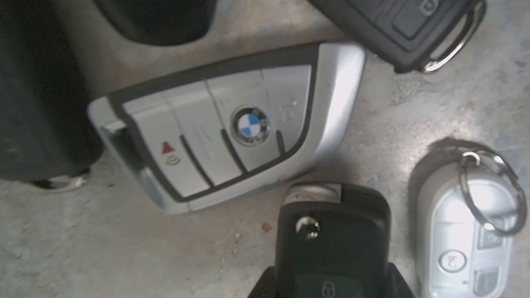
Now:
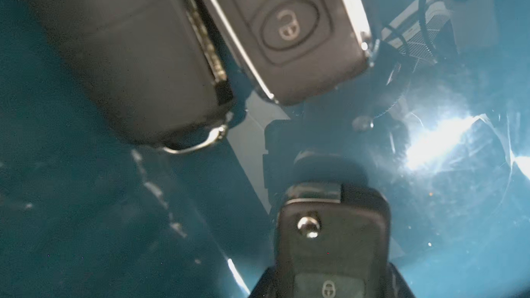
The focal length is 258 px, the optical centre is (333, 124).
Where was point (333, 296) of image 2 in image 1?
moved
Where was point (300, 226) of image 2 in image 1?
moved
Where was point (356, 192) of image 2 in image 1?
on the gripper
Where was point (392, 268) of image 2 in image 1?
on the gripper
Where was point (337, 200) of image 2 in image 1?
moved
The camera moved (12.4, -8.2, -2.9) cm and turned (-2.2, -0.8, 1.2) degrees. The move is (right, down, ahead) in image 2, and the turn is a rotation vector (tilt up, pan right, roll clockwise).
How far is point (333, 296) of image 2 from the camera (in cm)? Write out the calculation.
Same point in image 1: it moved, so can't triangulate
Depth by eye ≈ 7.6 cm
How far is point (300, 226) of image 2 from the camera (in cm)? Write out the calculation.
Same point in image 1: it moved, so can't triangulate
Depth by eye ≈ 7.2 cm
